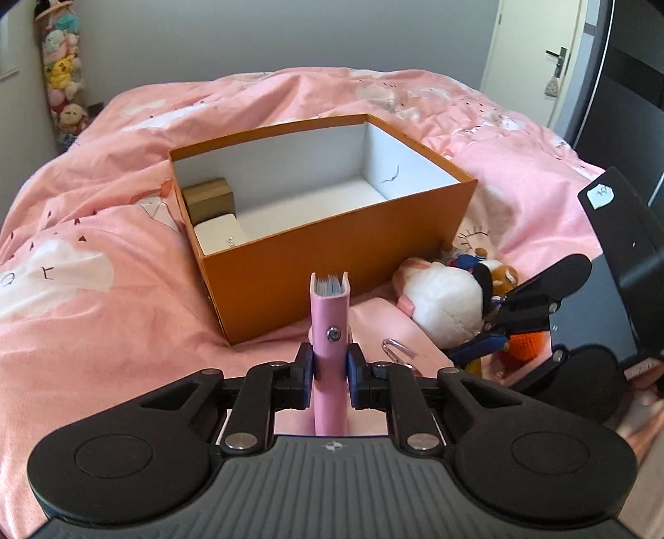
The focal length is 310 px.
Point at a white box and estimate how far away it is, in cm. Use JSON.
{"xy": [219, 236], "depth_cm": 34.3}
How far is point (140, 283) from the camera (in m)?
0.259
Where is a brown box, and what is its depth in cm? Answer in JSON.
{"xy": [207, 199], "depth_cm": 34.7}
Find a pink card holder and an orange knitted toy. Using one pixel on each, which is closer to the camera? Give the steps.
Pink card holder: pixel (329, 324), depth ≈ 13.4 cm
Orange knitted toy: pixel (527, 344), depth ≈ 25.2 cm
Comparison: 13.4 < 25.2
Closer: pink card holder
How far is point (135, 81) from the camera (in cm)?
139.3
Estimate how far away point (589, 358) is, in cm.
12.0
